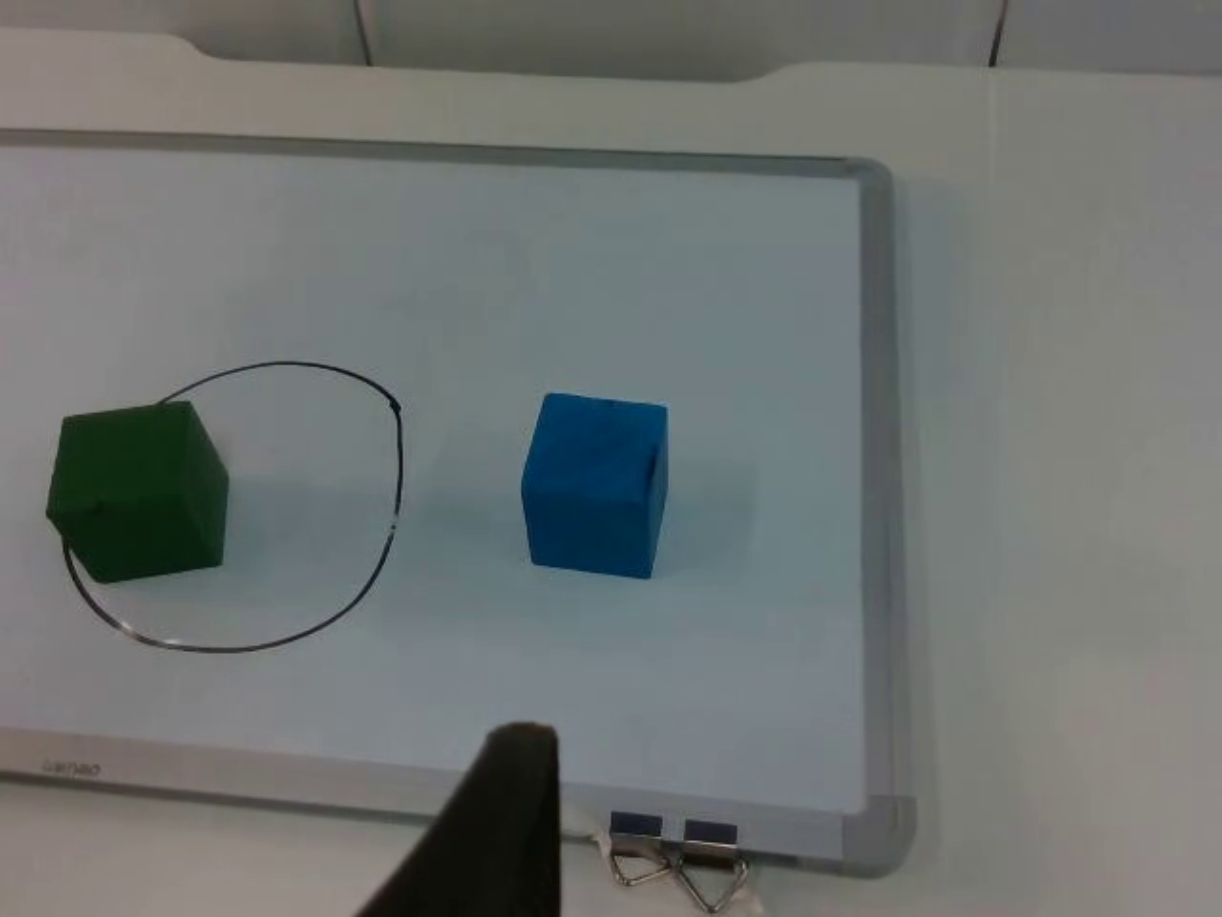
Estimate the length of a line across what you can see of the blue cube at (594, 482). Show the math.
True size ≈ 6.8 cm
Edges: (584, 569), (605, 400)
Size in pixels = sqrt((605 - 584)^2 + (569 - 400)^2) = 170 px
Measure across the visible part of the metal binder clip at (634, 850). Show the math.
True size ≈ 1.7 cm
Edges: (611, 850), (661, 850)
Size in pixels = 661 - 611 = 50 px
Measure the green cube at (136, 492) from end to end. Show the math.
True size ≈ 7.4 cm
Edges: (49, 505), (228, 480)
Size in pixels = sqrt((228 - 49)^2 + (505 - 480)^2) = 181 px
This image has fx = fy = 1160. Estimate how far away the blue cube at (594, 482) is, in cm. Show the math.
Distance = focal length * true size / size in pixels = 1160 * 6.8 / 170 = 46.4 cm
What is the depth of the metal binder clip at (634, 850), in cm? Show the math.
Distance = focal length * true size / size in pixels = 1160 * 1.7 / 50 = 39.4 cm
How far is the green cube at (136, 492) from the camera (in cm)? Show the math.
Distance = focal length * true size / size in pixels = 1160 * 7.4 / 181 = 47.4 cm
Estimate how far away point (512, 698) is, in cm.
43.3
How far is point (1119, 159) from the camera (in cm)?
63.4
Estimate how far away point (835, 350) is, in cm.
54.2
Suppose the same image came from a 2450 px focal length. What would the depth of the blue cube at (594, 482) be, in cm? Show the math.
Distance = focal length * true size / size in pixels = 2450 * 6.8 / 170 = 98.0 cm
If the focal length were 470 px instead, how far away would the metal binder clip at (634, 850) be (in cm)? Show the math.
Distance = focal length * true size / size in pixels = 470 * 1.7 / 50 = 16.0 cm
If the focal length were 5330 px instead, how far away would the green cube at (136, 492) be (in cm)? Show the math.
Distance = focal length * true size / size in pixels = 5330 * 7.4 / 181 = 217.9 cm
